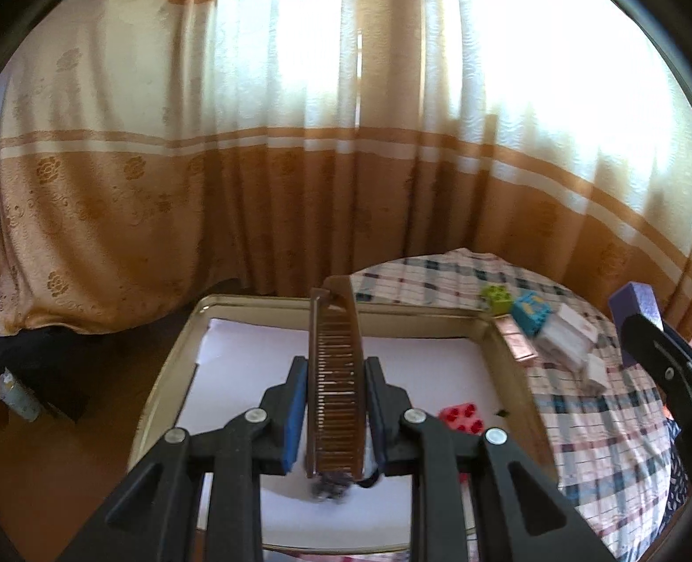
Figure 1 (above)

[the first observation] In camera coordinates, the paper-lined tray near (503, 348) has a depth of 216mm.
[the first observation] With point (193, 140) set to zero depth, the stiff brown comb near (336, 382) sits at -703mm.
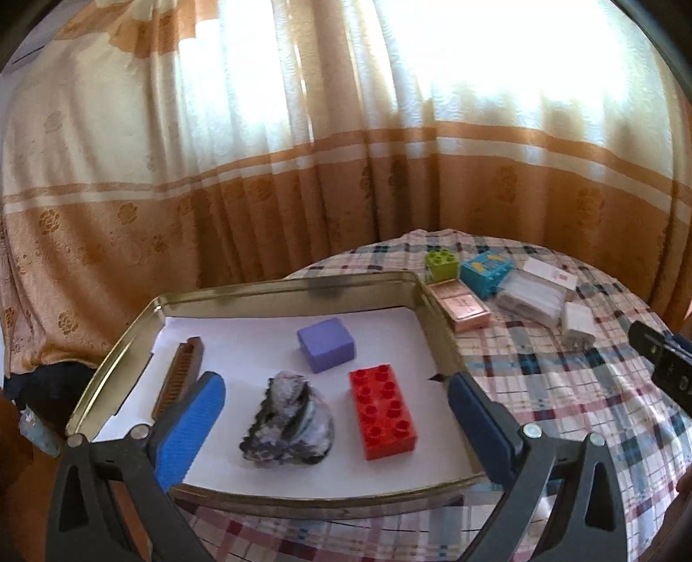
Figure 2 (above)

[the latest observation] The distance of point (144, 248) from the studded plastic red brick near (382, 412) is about 1018mm.
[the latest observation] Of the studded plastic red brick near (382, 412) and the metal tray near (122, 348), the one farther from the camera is the metal tray.
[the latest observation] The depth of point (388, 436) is 135mm.
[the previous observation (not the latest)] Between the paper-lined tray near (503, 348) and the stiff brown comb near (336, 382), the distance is 188mm.
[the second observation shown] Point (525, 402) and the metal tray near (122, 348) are 354mm apart.
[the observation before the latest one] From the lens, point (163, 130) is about 680mm away.
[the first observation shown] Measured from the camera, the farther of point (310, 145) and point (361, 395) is point (310, 145).
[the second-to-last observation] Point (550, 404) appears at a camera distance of 202mm.
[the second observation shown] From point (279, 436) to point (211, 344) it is 155mm.
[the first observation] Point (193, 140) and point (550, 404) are 1207mm apart.
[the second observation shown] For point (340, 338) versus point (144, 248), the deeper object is point (144, 248).
